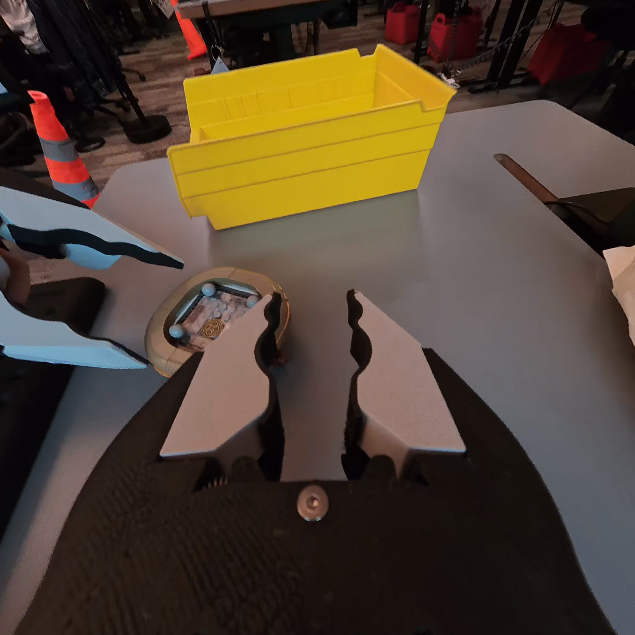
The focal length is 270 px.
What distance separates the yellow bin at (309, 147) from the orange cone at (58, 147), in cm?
roughly 105 centimetres
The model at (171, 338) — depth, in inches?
I'd say 7 inches.
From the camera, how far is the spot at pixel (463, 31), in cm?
258 centimetres.
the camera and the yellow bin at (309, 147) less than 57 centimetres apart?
yes
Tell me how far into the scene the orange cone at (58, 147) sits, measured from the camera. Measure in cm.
Close to 84 centimetres.
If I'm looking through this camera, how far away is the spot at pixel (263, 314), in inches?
It's roughly 4 inches from the lens.
